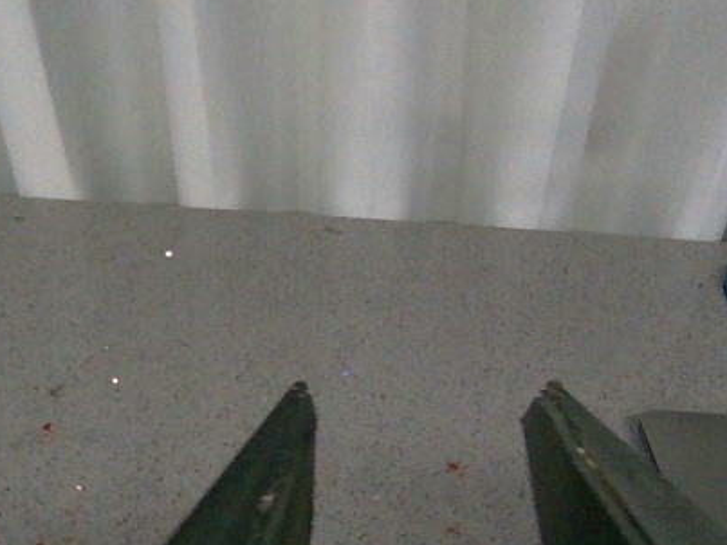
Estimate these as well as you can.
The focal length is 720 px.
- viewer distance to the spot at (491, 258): 24.1 inches
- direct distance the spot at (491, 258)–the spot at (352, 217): 5.3 inches
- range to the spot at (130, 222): 25.4 inches
